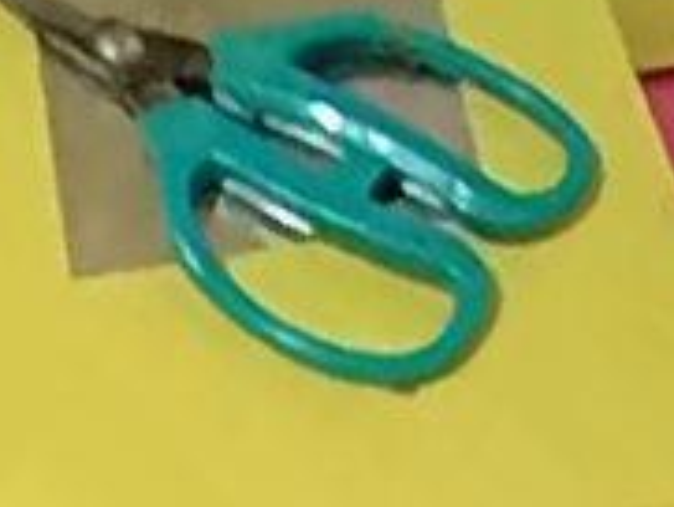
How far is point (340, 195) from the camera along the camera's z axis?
1.419 feet

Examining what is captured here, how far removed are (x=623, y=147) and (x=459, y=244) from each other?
0.151ft

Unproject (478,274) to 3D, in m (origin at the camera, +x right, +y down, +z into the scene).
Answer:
(0.028, 0.004, 0.424)

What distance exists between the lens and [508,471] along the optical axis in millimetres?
400

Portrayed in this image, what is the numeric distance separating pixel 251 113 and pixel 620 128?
0.078m

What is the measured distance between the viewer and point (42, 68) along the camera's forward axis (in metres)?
0.460

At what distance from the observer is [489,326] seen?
419 millimetres

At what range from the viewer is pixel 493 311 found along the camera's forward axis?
420 millimetres

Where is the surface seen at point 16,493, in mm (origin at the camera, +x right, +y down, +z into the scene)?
(-63, 47, 407)

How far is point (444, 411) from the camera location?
1.346ft

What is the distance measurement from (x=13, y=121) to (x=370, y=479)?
11.7 cm

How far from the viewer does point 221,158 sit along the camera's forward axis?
437 mm

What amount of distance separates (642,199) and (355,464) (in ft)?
0.287

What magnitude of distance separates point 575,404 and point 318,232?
0.218 feet

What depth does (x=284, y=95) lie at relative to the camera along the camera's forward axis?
44.5 centimetres

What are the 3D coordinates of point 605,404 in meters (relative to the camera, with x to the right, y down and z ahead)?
(0.052, 0.029, 0.409)

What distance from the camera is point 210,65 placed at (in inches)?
17.84
